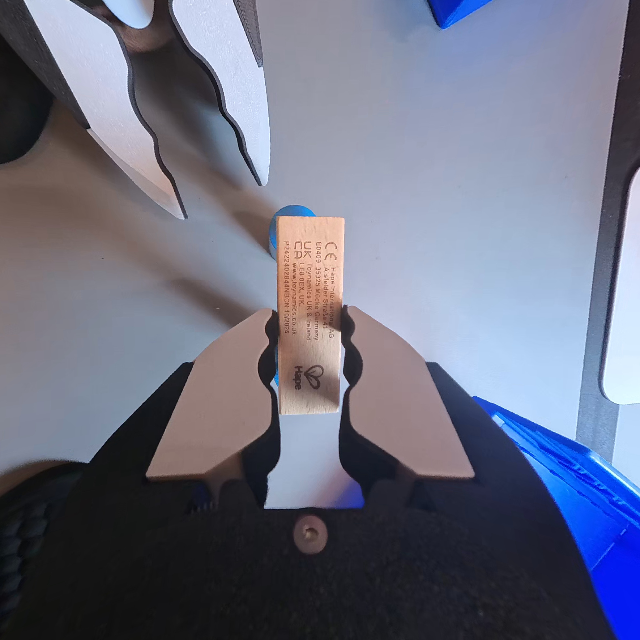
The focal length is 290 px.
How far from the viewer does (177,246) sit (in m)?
0.208

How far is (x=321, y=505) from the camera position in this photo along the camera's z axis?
25.6 centimetres

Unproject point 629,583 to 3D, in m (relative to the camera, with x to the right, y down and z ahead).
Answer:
(0.311, 0.266, 0.296)

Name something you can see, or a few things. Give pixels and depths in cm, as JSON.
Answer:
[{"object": "smooth wooden arch block", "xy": [310, 309], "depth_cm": 13.1}]

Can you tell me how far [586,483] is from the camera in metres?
0.228

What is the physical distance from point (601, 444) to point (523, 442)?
0.465 ft

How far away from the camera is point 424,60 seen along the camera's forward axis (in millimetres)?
223

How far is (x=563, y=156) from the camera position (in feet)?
0.832

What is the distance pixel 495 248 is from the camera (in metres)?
0.254

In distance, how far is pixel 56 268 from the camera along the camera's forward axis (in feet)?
0.642

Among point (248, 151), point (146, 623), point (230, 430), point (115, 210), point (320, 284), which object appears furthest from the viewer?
point (115, 210)

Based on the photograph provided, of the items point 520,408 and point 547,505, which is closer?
point 547,505

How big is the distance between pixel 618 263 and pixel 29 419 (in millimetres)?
501

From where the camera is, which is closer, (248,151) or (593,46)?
(248,151)

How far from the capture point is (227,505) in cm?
5.5

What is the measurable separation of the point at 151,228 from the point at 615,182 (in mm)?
382

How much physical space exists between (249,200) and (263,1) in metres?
0.126

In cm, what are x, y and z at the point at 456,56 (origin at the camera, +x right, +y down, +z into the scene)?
(10.0, -19.4, 22.7)
